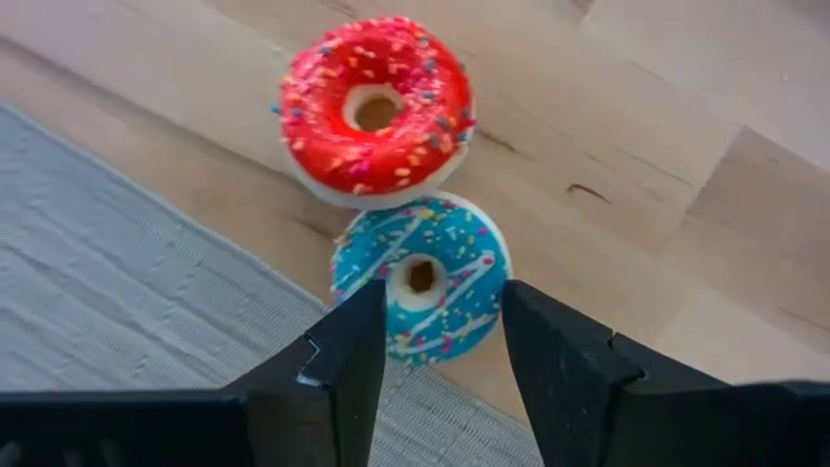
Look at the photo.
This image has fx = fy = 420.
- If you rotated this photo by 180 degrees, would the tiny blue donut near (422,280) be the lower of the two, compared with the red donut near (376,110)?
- no
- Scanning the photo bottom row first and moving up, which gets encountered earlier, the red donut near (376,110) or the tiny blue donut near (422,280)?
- the tiny blue donut
